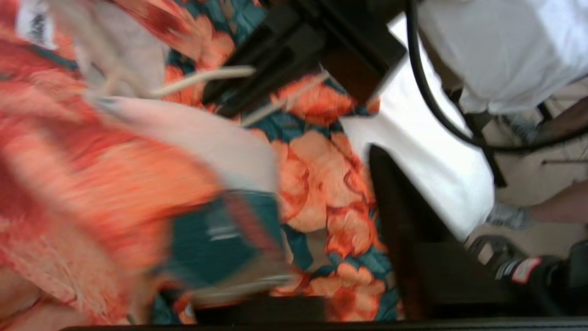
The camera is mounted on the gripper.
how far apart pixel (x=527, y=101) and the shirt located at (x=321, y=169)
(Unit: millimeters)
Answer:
790 millimeters.
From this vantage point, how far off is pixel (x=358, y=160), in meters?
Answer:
0.370 meters.
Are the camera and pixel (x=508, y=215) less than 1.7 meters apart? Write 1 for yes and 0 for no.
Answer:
1
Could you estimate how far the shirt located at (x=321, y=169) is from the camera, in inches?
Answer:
14.0 inches.
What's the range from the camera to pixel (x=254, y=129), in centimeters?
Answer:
33.6 centimeters.
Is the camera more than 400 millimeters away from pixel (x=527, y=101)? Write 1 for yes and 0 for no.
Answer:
1
